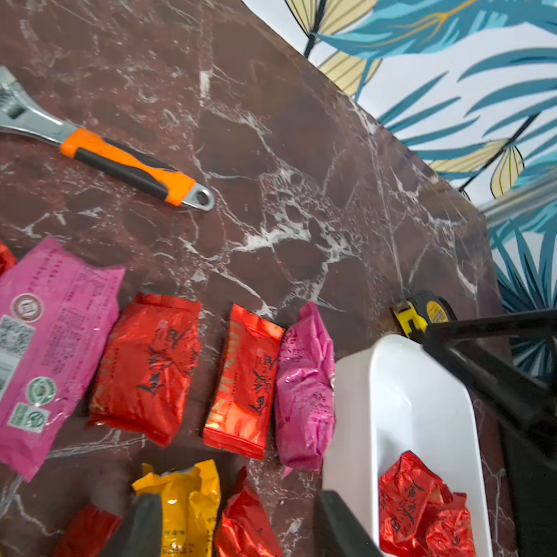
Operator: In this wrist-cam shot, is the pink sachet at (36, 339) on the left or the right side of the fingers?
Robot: The pink sachet at (36, 339) is positioned to the gripper's left.
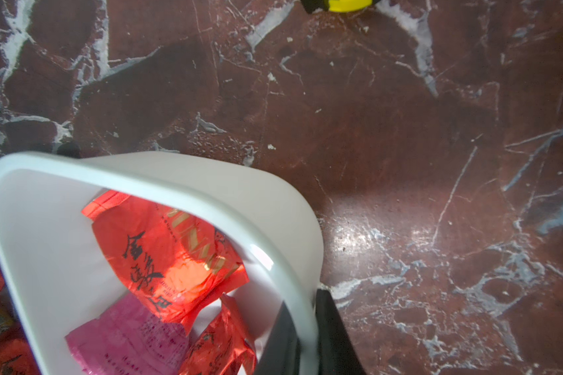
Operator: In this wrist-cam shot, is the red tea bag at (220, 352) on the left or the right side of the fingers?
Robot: The red tea bag at (220, 352) is positioned to the gripper's left.
